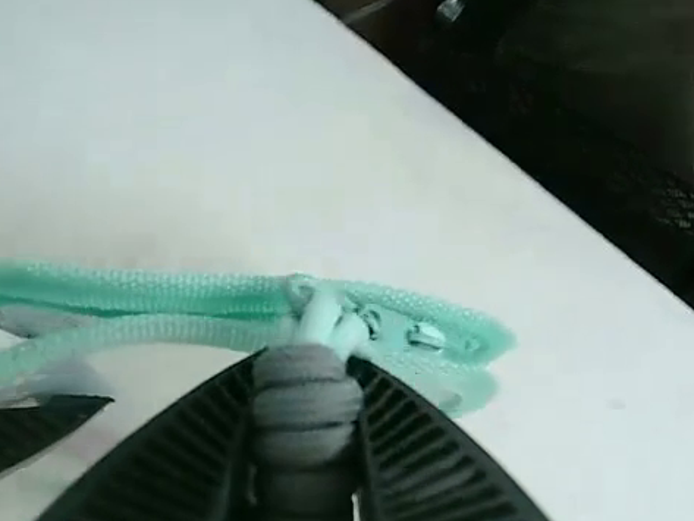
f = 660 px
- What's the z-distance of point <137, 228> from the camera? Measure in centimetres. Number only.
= 37.8
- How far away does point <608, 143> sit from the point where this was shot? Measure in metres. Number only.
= 0.766
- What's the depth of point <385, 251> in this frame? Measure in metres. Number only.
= 0.431
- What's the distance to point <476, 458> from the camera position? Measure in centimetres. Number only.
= 10.1
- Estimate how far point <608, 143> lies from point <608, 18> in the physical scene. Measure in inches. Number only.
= 5.6
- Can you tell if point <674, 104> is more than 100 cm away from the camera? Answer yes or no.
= No.
